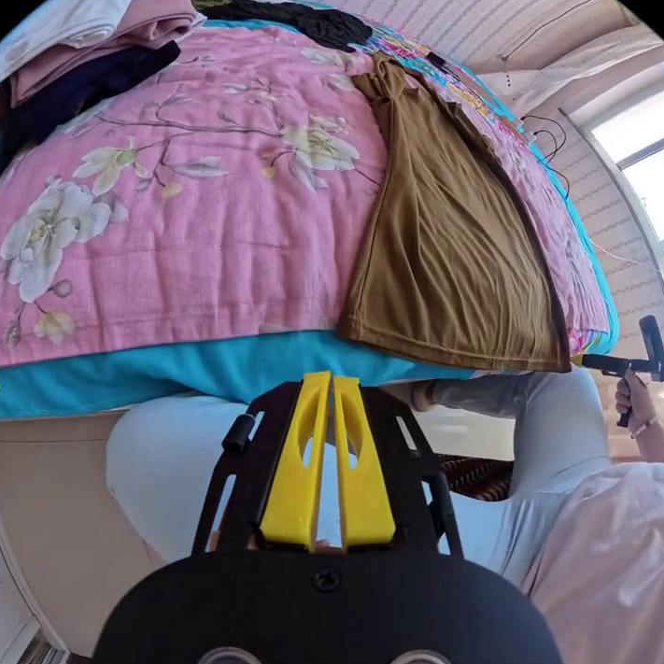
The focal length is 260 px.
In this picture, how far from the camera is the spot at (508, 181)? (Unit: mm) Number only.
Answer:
405
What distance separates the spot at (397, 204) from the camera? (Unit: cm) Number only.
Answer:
26.8
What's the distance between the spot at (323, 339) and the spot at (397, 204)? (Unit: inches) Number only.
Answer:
6.7
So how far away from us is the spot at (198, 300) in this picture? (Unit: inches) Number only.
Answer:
7.1
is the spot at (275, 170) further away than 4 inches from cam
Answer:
yes
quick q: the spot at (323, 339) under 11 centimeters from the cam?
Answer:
no
